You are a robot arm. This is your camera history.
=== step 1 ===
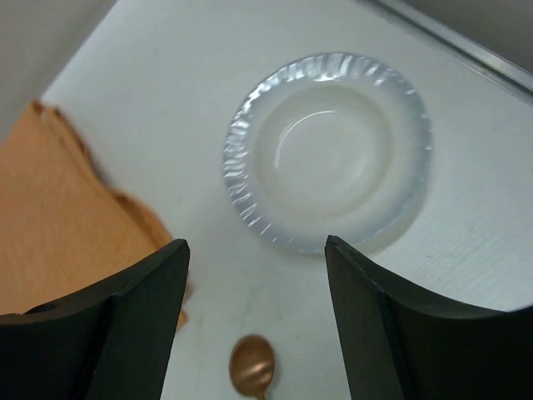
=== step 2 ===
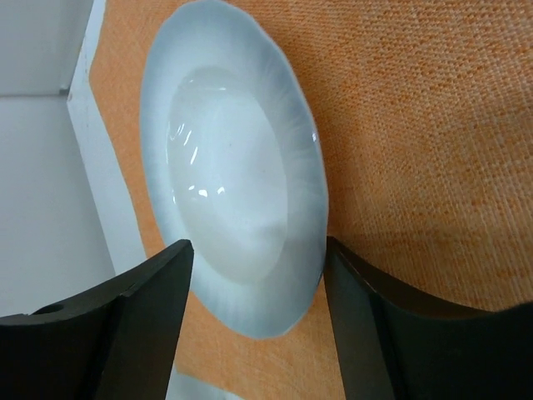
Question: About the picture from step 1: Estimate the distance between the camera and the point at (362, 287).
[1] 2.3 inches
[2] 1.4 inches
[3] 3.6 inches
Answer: 3

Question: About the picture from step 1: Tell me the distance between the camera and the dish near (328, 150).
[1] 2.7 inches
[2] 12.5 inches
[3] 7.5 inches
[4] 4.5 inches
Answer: 2

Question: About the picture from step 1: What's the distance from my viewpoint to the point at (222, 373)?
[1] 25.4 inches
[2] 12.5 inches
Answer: 2

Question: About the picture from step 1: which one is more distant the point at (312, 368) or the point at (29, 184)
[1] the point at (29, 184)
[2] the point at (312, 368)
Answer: 1

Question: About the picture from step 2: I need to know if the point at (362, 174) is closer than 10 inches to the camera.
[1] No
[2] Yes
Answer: 2

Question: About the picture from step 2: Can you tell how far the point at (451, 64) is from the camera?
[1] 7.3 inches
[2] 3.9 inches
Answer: 2

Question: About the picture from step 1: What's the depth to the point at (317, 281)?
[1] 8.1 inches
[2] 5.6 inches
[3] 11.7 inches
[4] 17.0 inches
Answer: 3

